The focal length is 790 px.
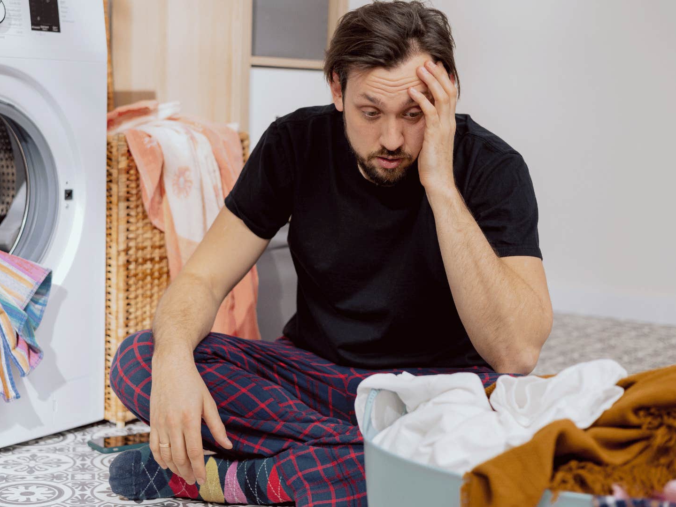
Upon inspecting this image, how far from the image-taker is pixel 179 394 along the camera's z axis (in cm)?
105

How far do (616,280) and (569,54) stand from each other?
924 millimetres

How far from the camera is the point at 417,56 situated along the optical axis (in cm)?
123

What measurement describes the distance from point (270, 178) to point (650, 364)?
1.56 meters

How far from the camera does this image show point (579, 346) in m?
2.73

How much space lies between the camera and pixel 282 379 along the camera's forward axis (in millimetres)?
1399

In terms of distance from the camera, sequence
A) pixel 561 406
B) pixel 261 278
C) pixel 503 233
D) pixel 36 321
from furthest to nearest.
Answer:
1. pixel 261 278
2. pixel 36 321
3. pixel 503 233
4. pixel 561 406

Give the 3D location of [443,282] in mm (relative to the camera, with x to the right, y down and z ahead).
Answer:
(179, 49, 1352)

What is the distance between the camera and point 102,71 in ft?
5.49

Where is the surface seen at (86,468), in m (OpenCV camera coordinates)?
(-0.49, 0.42, 1.51)

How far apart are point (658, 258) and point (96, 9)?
2338 mm

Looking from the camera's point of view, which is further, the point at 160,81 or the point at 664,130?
the point at 664,130

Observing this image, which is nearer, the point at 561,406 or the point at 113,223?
the point at 561,406

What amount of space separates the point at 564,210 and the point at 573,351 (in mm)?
819

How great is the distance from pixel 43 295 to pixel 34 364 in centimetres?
14

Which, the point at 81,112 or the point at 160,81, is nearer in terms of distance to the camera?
the point at 81,112

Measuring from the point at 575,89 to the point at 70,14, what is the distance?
86.0 inches

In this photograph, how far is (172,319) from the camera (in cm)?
124

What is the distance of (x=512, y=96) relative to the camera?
10.9ft

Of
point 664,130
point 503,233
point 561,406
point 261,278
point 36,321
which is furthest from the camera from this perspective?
point 664,130

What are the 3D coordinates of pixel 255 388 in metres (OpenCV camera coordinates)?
(-0.14, 0.22, 1.30)

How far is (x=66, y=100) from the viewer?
1606mm

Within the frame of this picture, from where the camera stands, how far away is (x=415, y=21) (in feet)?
4.08
